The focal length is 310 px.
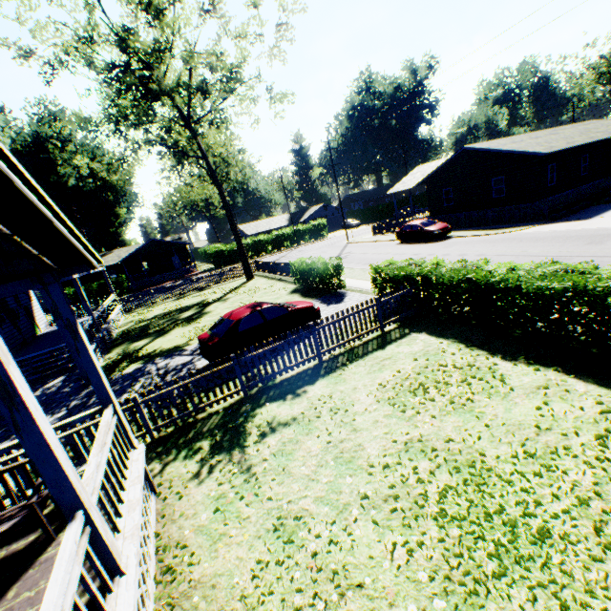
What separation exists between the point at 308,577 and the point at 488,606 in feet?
6.76

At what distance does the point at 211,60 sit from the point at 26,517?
88.4 feet

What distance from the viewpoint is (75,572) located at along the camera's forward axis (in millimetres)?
2748

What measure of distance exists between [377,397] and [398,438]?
4.60 feet

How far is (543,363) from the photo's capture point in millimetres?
6902

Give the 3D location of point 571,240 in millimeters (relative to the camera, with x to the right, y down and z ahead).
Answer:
(13517, -3325, 15531)

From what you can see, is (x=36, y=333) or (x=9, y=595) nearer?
(x=9, y=595)

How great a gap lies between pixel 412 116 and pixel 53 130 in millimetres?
74222

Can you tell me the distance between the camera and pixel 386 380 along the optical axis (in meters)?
7.75

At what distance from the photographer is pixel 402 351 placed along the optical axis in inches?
352

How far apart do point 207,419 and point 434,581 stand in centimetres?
603

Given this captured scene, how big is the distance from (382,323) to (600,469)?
6.50m

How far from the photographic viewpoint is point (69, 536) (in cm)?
289

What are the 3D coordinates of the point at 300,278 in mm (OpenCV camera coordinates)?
(-338, -1752, 19672)

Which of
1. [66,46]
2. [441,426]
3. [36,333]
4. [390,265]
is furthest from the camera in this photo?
[36,333]

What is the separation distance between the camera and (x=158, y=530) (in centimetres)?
518

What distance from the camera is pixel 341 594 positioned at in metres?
3.70

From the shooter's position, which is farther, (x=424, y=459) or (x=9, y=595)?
(x=424, y=459)

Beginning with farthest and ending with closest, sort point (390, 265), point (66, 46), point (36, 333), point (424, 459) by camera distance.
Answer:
1. point (36, 333)
2. point (66, 46)
3. point (390, 265)
4. point (424, 459)

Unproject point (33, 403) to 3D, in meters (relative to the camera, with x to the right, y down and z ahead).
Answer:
(-2.62, 0.94, 2.95)

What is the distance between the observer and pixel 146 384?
36.7ft

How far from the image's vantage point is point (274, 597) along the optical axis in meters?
3.85

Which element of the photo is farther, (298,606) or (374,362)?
(374,362)
